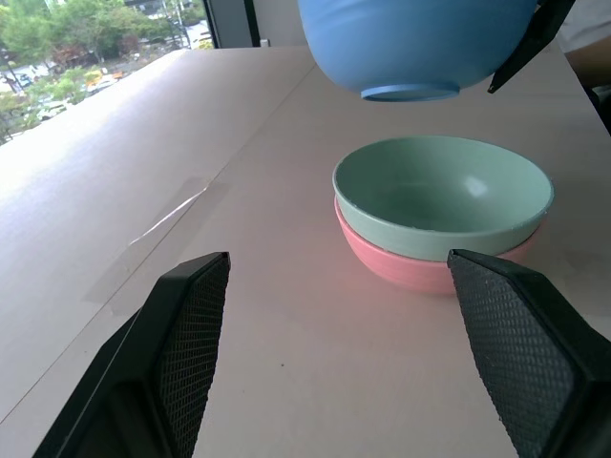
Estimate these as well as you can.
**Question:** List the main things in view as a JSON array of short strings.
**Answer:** ["blue bowl", "mint green bowl", "pink bowl", "pale tabletop", "clear tape", "black gripper fingers", "window with trees outside"]

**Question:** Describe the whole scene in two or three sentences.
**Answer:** A mint green bowl sits inside a pink bowl on a pale tabletop, and a blue bowl is held above them, with a dark object touching its right side. Two black gripper fingers reach in from the bottom of the view. Trees and greenery show through a window at the top left.

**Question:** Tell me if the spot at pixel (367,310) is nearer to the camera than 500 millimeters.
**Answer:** yes

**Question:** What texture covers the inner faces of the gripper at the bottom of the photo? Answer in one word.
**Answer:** Mesh

